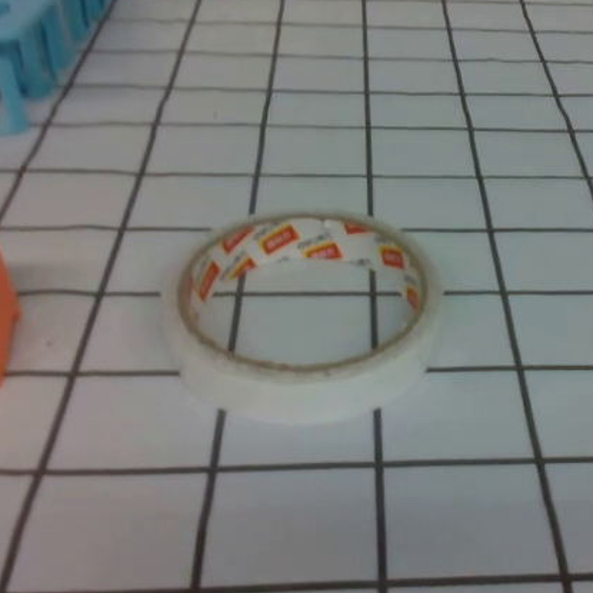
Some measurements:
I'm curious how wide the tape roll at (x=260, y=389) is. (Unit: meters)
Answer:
roughly 0.091 meters
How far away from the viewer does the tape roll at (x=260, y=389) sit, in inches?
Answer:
roughly 10.4 inches
